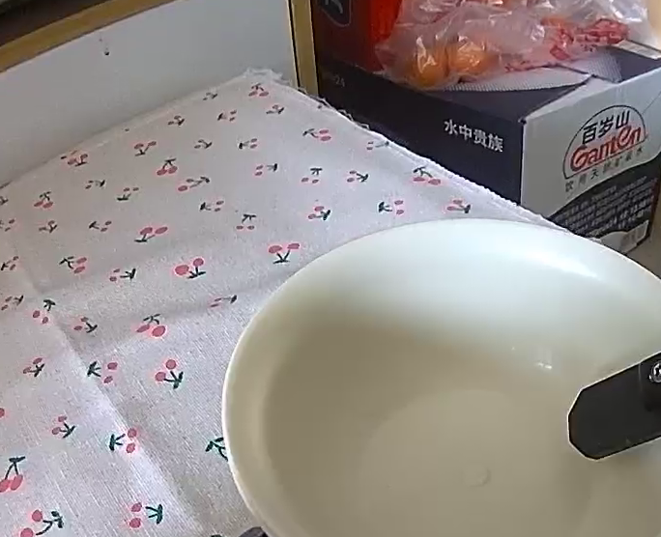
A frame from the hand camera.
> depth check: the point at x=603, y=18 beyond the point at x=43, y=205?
Yes
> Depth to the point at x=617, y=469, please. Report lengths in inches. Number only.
6.1
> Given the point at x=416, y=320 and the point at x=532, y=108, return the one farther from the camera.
point at x=532, y=108
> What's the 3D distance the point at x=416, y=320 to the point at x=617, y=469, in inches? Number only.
2.6
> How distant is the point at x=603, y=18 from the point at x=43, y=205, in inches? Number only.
19.8
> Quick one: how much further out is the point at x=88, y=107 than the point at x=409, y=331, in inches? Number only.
10.9
